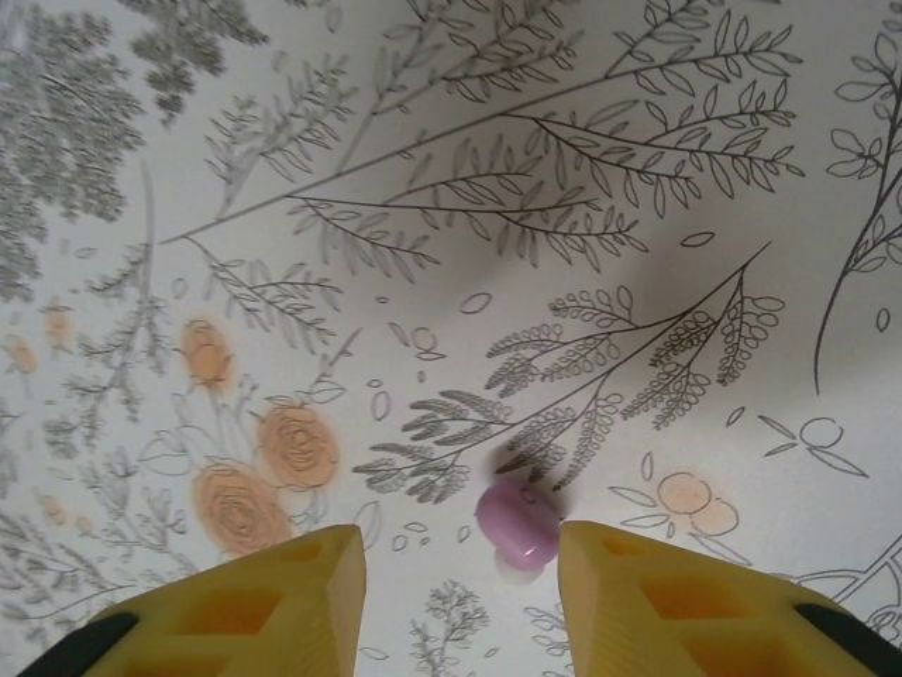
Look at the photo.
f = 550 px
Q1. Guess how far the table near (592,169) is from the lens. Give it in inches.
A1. 4.2 inches

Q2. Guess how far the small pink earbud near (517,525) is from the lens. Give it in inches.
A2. 4.8 inches

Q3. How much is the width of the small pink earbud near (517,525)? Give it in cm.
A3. 2.1 centimetres

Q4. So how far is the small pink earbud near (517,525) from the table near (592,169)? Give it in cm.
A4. 7.7 centimetres

